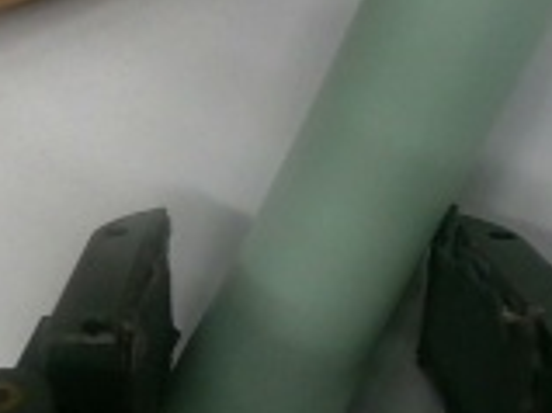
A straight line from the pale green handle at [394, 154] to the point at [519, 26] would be 2.5 cm long.
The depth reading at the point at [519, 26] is 10.7 cm.
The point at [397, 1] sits 10.7 cm from the camera.
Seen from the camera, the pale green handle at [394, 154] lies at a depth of 10.3 cm.
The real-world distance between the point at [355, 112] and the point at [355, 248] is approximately 1.9 cm.
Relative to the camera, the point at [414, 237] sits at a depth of 9.1 cm.
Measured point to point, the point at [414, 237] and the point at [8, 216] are 6.6 cm apart.
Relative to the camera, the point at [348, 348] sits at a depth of 10.3 cm.
